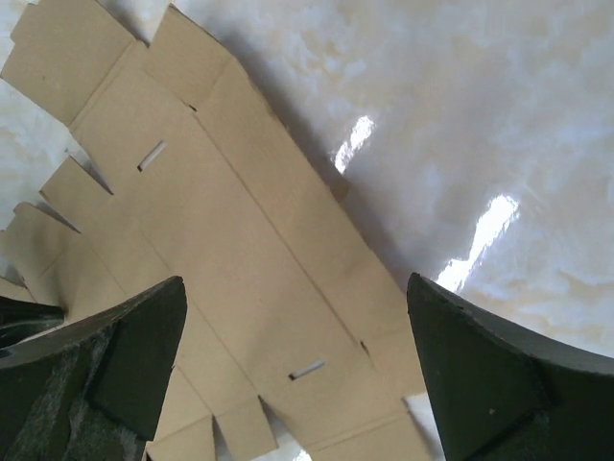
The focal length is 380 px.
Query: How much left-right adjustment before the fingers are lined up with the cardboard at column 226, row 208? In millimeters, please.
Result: left by 47 millimeters
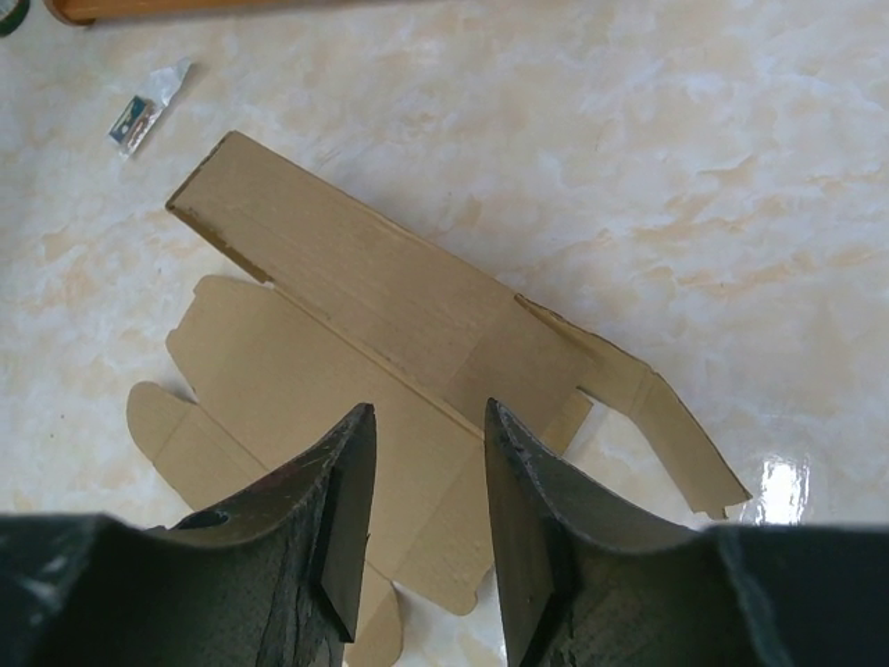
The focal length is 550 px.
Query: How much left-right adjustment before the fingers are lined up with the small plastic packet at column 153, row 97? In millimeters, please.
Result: left by 228 millimeters
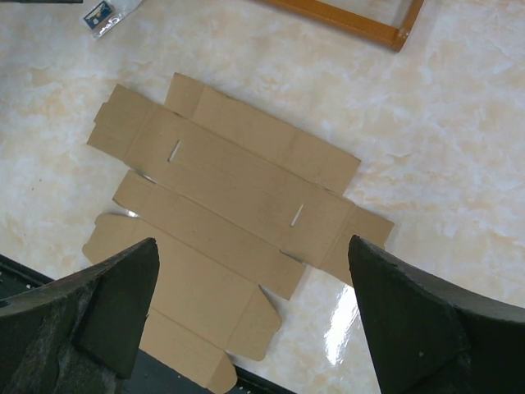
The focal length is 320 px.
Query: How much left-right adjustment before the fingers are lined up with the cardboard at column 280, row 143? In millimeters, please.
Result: right by 26 millimeters
